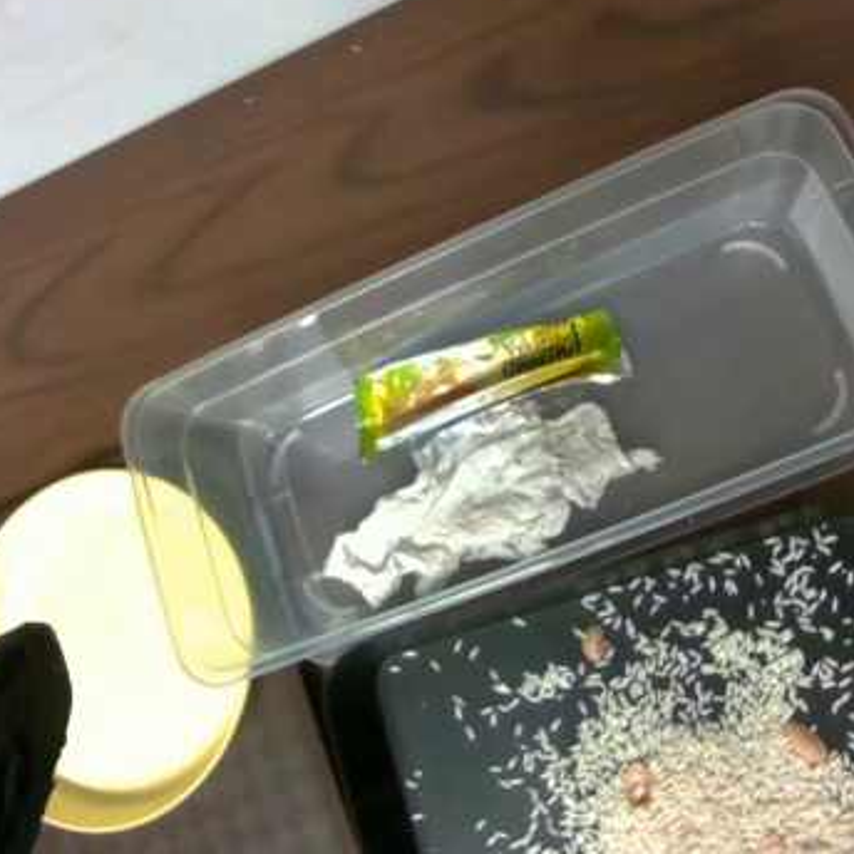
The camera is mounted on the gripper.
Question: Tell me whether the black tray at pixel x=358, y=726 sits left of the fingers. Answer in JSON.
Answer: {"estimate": true}

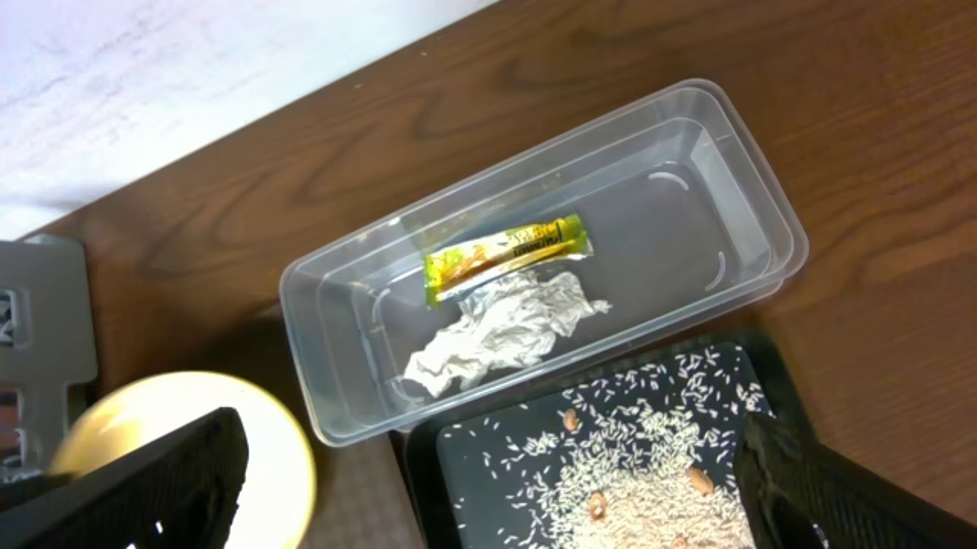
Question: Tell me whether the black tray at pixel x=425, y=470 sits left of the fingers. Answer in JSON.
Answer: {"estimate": true}

